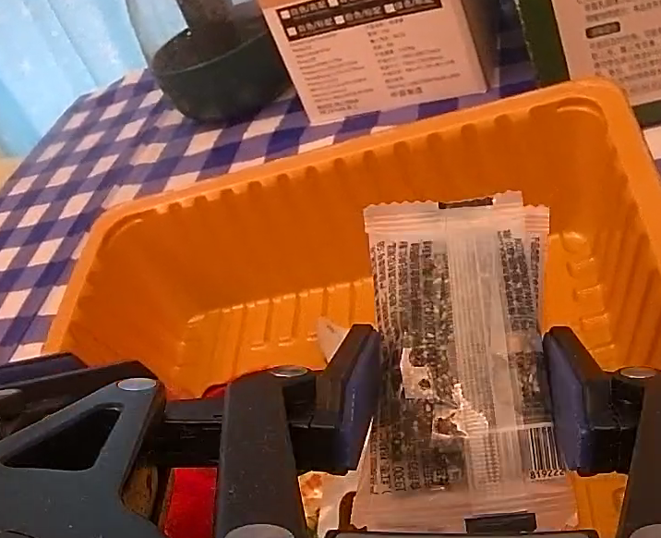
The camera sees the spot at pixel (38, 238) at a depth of 21 inches.
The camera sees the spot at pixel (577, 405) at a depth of 4 inches.
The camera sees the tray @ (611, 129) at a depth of 10 inches.
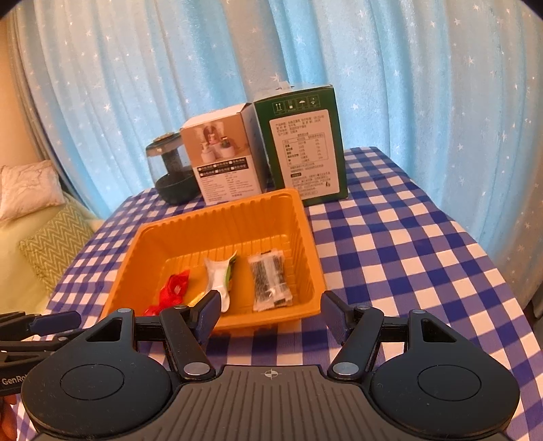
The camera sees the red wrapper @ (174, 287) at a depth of 13 inches.
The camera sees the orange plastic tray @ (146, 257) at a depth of 15 inches.
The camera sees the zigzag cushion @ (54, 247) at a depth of 36 inches.
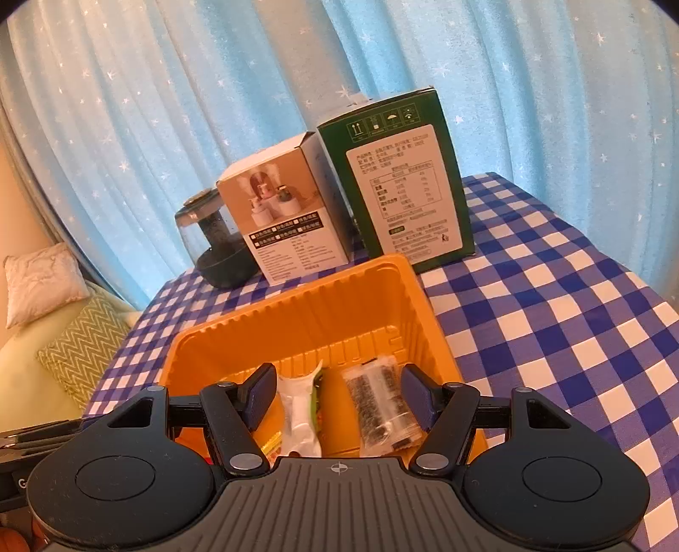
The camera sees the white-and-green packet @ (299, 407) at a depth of 10 inches.
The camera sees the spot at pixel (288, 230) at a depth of 17 inches.
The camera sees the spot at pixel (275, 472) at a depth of 2 inches.
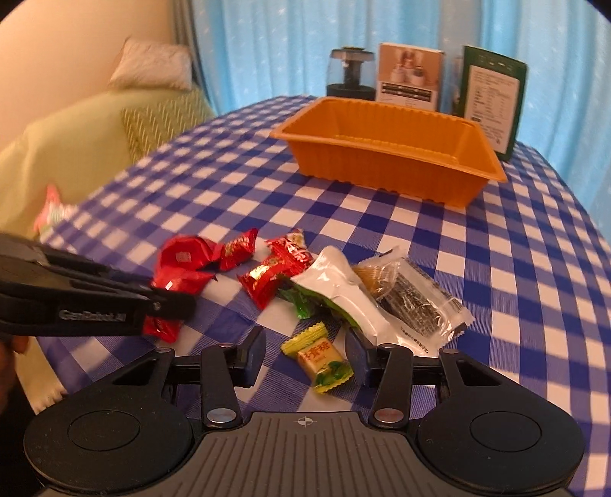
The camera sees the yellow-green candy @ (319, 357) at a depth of 7 inches.
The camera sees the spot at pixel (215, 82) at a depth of 49 inches.
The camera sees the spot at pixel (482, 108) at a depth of 15 inches.
